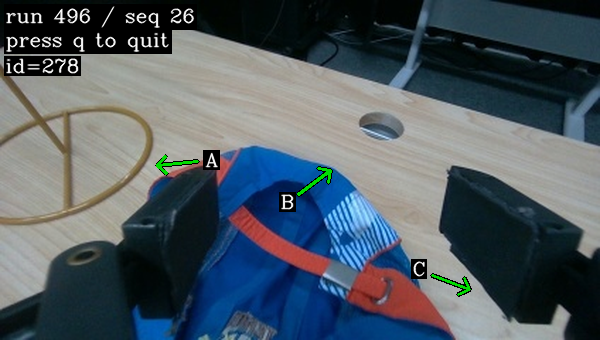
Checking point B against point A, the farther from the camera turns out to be point A.
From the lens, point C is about twenty-two centimetres away.
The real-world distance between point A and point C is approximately twenty-nine centimetres.
